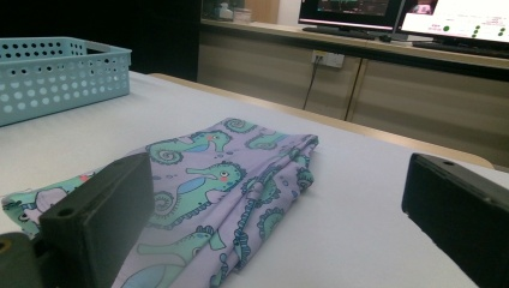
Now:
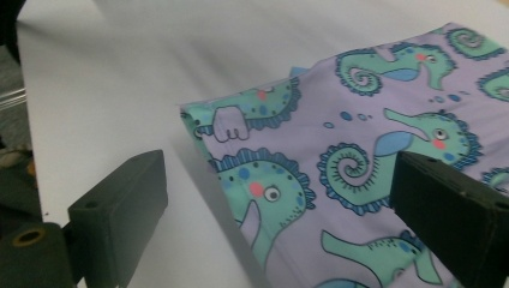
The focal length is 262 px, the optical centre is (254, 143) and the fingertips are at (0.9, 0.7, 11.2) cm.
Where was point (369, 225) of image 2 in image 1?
[176, 232]
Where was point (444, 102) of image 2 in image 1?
[224, 156]
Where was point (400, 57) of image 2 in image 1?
[196, 140]
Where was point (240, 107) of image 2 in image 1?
[63, 187]
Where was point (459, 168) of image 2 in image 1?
[233, 186]
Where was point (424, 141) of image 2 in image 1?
[213, 179]
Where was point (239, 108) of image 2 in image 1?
[62, 188]
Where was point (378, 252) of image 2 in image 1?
[182, 244]
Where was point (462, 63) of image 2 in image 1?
[235, 136]
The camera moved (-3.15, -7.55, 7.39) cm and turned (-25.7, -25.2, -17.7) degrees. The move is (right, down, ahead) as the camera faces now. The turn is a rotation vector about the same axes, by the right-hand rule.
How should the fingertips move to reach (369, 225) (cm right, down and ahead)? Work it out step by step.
Match in image 1: (176, 232)
Lens distortion: small
Without the rotation = (176, 232) rotated by (25.7, 25.2, 17.7) degrees = (291, 102)
Parallax in y = 102 - 225 = -123 px
Pixels from centre = 102 - 143 = -41 px
Depth = (focal length · move down - pixels from centre · move ahead) / parallax = (262 · (-7.55) - (-41) · 7.39) / (-123) = (-1978.1 - (-302.99)) / (-123) = -1675.11 / (-123) = 13.6 cm
Right of the camera = (x - centre x) · depth / focal length = (369 - 254) · 13.6 / 262 = 6.0 cm
Down from the camera = (y - centre y) · depth / focal length = (225 - 143) · 13.6 / 262 = 4.3 cm
From the fingertips = (right, down, depth) - fingertips = (6.0, 4.3, 13.6) - (0.9, 0.7, 11.2) = (5.1, 3.6, 2.4) cm
Between the fingers? no
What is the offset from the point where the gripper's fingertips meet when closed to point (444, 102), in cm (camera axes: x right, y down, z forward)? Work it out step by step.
Match in image 1: (224, 156)
Lens distortion: small
Without the rotation = (224, 156) rotated by (25.7, 25.2, 17.7) degrees = (363, 38)
Parallax in x = 363 - 444 = -81 px
Pixels from centre = 363 - 254 = 109 px
Depth = (focal length · move right - pixels from centre · move ahead) / parallax = (262 · (-3.15) - 109 · 7.39) / (-81) = (-825.3 - 805.51) / (-81) = -1630.81 / (-81) = 20.1 cm
Right of the camera ≈ 14.8 cm
Down from the camera ≈ -3.2 cm
From the fingertips = (right, down, depth) - fingertips = (14.8, -3.2, 20.1) - (0.9, 0.7, 11.2) = (13.9, -3.9, 8.9) cm
Between the fingers? no
